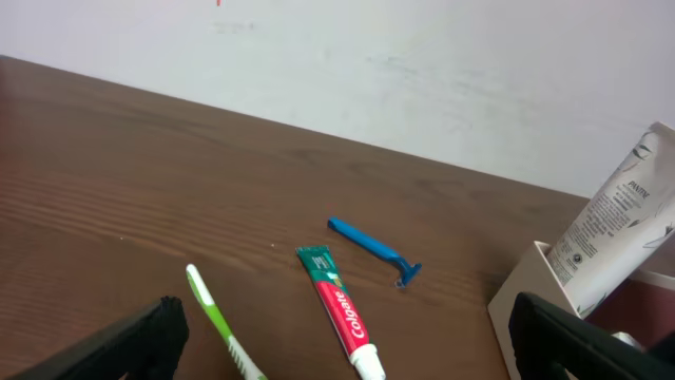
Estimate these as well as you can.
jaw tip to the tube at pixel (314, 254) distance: 24.2 centimeters.
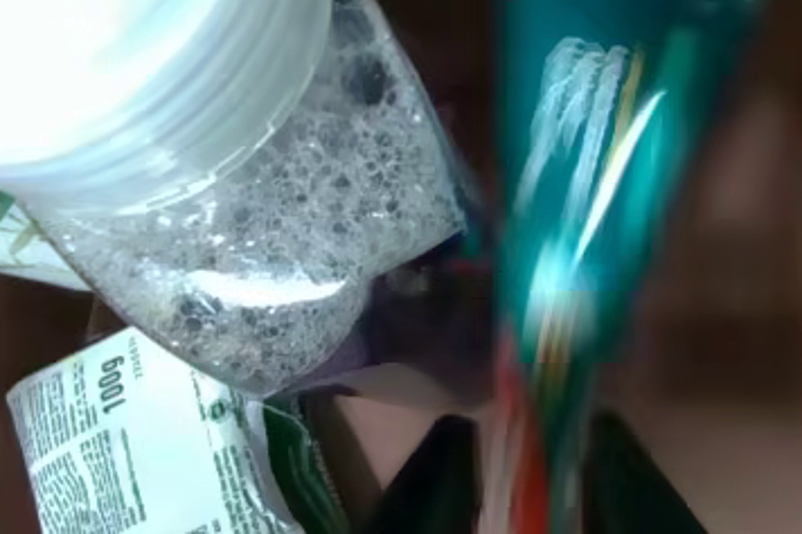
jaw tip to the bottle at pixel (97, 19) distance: 6.9 centimeters.
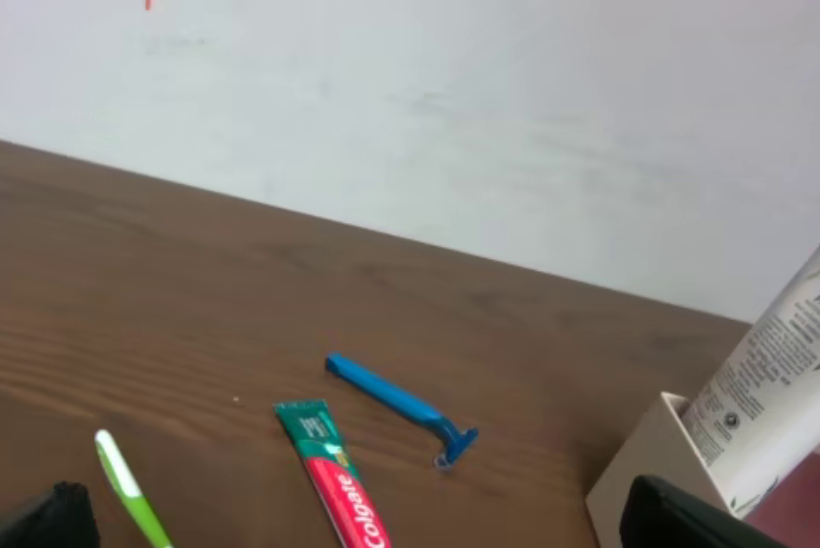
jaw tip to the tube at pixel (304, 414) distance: 24.2 centimeters.
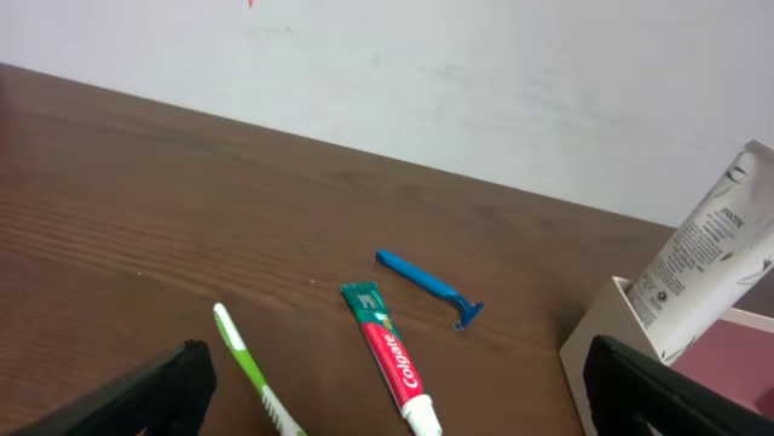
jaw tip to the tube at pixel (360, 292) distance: 24.2 centimeters.
